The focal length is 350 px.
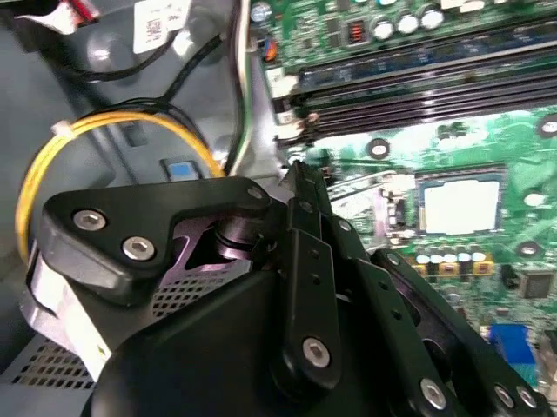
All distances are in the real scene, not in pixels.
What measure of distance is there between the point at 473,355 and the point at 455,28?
0.401 feet

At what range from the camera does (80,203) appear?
76 millimetres

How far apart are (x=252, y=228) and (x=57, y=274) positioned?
0.186 ft

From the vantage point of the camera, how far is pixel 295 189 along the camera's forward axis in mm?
141

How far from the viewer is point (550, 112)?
0.494 ft

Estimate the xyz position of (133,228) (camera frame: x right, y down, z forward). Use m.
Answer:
(-0.032, 0.005, 0.077)

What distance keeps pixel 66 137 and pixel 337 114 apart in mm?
115

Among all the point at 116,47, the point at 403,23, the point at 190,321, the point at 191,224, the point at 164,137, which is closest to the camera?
the point at 190,321

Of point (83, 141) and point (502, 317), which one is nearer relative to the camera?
point (83, 141)

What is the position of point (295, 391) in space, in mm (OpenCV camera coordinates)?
(3, 33, 61)

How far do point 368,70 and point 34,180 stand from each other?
0.136 m

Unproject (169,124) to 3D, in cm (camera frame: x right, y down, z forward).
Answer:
(-4.4, -3.3, 14.1)

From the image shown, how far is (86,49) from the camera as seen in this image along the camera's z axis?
0.607 ft

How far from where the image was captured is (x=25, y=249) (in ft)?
0.479

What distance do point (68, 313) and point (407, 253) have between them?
184 millimetres

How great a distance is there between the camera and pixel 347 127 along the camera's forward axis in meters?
0.168

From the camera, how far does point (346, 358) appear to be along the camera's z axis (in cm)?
7.6

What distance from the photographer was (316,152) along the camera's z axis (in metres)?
0.184

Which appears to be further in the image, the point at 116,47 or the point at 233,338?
the point at 116,47

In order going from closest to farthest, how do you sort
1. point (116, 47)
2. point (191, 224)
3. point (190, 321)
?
point (190, 321)
point (191, 224)
point (116, 47)

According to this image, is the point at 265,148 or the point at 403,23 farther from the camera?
the point at 265,148

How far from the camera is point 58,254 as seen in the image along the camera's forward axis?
0.227 feet

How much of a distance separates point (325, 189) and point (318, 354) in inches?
3.79
